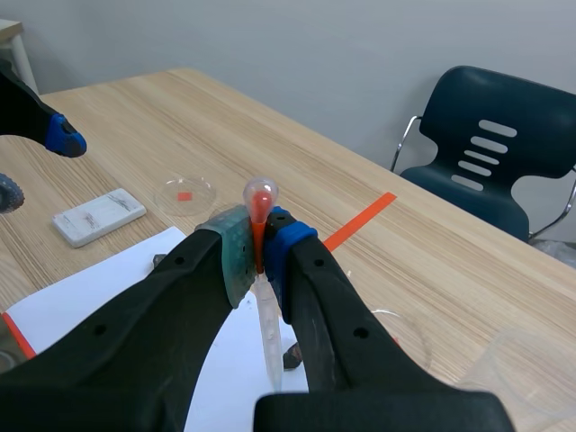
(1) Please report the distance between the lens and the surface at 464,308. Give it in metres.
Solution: around 0.452m
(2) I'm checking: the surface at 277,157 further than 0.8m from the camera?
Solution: no
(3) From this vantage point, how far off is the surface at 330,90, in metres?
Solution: around 1.238m
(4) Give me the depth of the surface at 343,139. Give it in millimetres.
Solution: around 1356mm
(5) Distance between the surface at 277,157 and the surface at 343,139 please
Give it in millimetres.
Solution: around 750mm
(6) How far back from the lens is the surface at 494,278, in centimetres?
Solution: around 49.8cm
